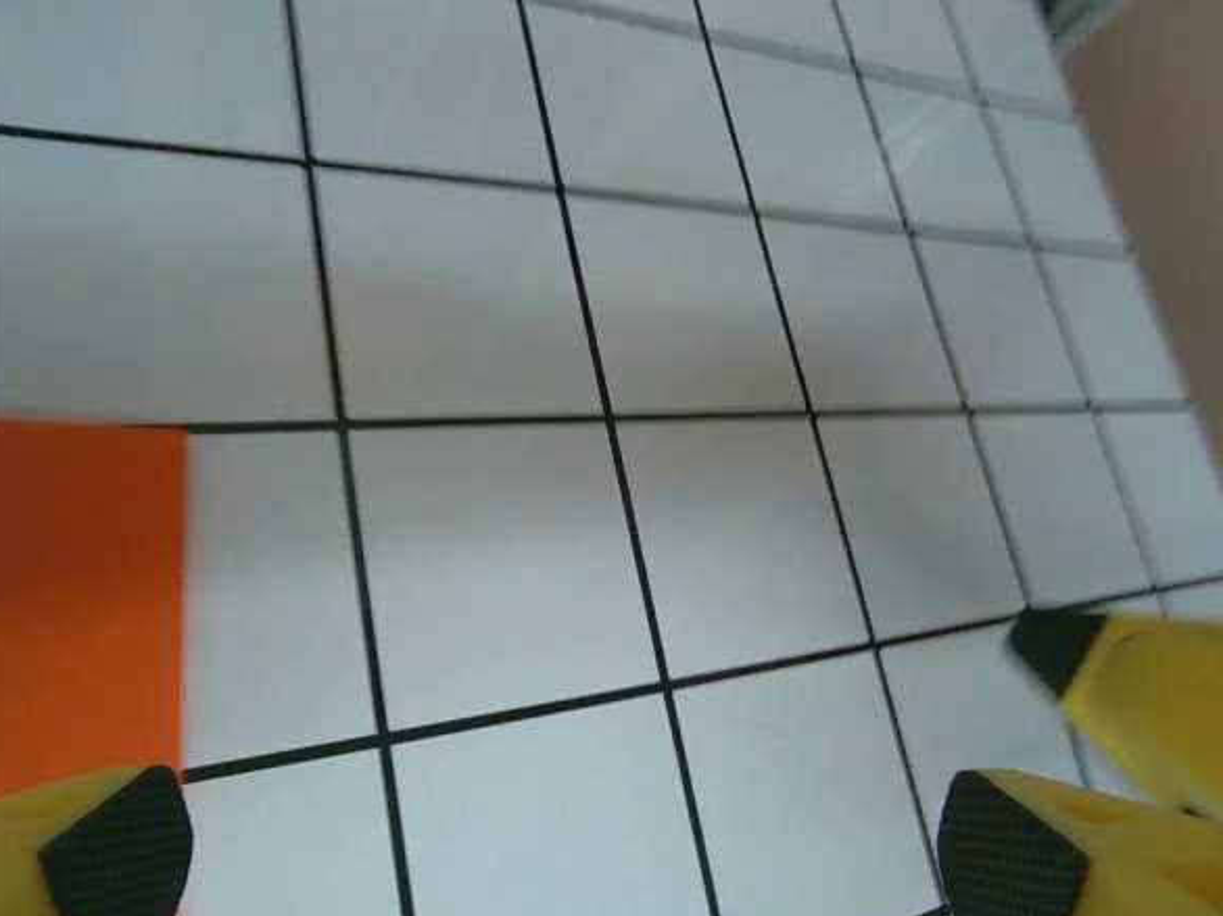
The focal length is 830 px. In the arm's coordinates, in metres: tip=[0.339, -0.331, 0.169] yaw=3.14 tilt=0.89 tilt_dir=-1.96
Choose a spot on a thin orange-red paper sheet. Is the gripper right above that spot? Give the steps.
Thin orange-red paper sheet: at (34, 533)
Going straight down, the gripper lands at: (317, 800)
Offset right in the image ≈ -0.082 m
Offset up in the image ≈ 0.068 m
Image right, in the arm's axes = (cos(yaw), sin(yaw)) = (cos(3.14), sin(3.14)) = (-1.000, 0.002)
Image up, in the arm's axes = (-sin(yaw), cos(yaw)) = (-0.002, -1.000)
Move = offset right · image right + offset up · image up = -0.082 · (-1.000, 0.002) + 0.068 · (-0.002, -1.000) = (0.082, -0.068) m
Target = tip + move = (0.339, -0.331) + (0.082, -0.068) = (0.421, -0.399) m
Distance to move = √(0.082² + (-0.068)²) = 0.107 m
Lined up (within 0.02 m)? 0.107 ≥ 0.02, so no
